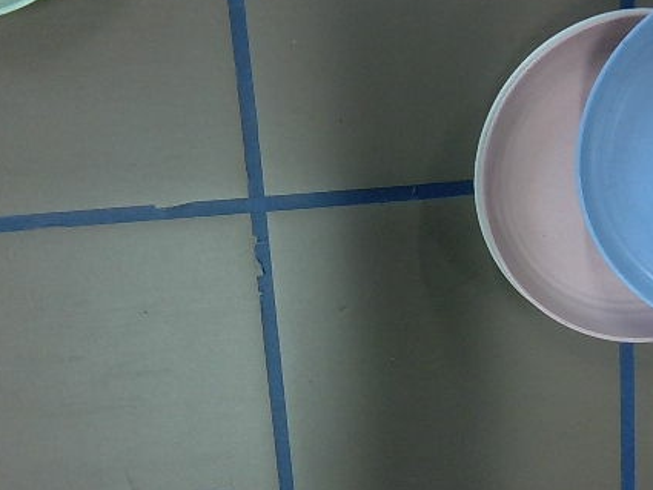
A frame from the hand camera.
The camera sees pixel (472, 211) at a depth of 0.462m.
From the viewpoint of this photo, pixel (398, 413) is 0.490m away.
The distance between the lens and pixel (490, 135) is 0.429m.
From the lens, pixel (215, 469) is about 0.500m away.
